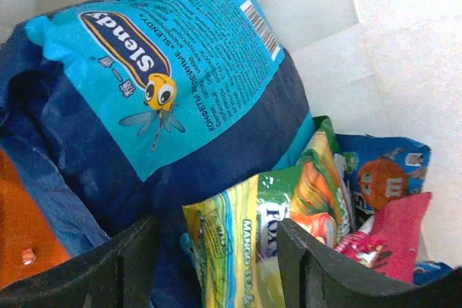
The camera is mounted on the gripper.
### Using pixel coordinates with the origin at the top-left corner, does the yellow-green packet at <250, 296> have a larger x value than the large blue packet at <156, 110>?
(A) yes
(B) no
(A)

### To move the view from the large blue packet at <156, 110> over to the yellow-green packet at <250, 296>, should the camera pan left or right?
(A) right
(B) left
(A)

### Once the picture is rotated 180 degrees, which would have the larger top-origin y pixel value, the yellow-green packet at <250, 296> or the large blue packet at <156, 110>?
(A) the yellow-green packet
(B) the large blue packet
(B)

